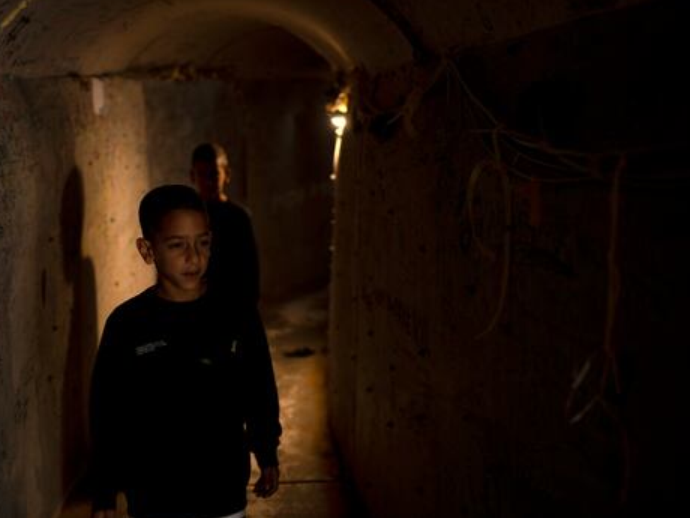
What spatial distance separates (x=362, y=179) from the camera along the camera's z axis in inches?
167

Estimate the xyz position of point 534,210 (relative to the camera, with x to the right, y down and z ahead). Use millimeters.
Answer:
(540, -137, 2029)

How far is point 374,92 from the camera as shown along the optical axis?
3891 mm

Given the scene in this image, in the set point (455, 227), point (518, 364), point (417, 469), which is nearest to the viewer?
point (518, 364)

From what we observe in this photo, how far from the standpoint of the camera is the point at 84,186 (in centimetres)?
473

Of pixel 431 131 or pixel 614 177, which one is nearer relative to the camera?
pixel 614 177

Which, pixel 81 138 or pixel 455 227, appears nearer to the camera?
pixel 455 227

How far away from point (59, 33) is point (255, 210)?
590 centimetres

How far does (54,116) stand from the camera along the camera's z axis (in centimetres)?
417

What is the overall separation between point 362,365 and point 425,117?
1.89 meters

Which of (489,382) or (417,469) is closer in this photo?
(489,382)

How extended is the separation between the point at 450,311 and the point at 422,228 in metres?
0.47

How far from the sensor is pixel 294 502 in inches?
182

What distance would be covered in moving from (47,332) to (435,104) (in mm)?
2553

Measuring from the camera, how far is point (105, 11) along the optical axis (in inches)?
156

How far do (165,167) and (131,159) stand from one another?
0.96m

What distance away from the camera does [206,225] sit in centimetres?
270

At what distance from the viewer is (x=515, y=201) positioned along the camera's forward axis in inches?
85.3

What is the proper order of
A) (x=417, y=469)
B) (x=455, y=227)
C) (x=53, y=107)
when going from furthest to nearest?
(x=53, y=107) > (x=417, y=469) > (x=455, y=227)

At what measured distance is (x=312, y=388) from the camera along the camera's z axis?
22.0ft

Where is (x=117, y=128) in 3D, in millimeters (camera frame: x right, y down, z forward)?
(-1871, -1075, 5684)

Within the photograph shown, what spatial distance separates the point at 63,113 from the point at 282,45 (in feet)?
16.1

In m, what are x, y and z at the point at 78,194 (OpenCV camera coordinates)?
(-1.77, -0.43, 4.57)
